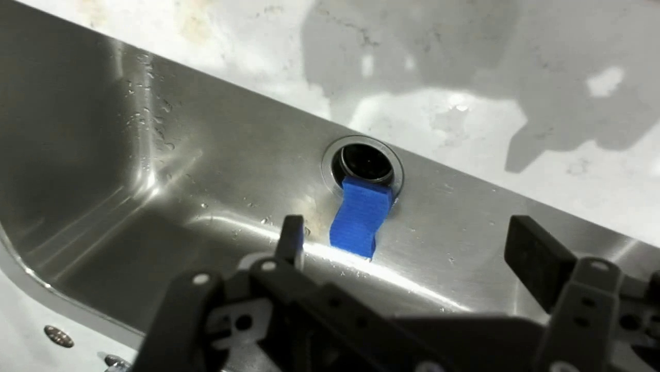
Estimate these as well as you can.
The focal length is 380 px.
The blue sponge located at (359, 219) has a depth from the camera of 21.5 in.
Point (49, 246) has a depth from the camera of 19.2 in.
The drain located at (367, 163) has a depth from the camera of 20.1 in.
